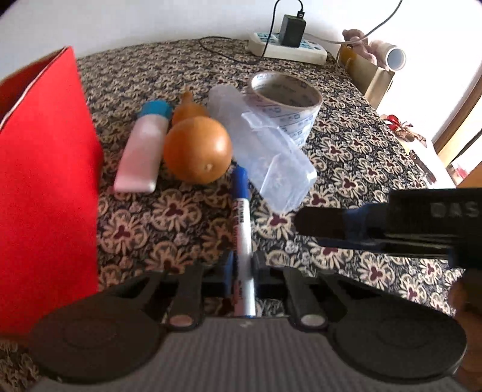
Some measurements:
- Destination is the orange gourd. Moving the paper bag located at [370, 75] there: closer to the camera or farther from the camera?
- Closer.
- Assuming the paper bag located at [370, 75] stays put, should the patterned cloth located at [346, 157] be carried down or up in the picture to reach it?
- Up.
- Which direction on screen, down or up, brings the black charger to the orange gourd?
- Down.
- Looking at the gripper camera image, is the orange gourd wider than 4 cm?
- Yes.
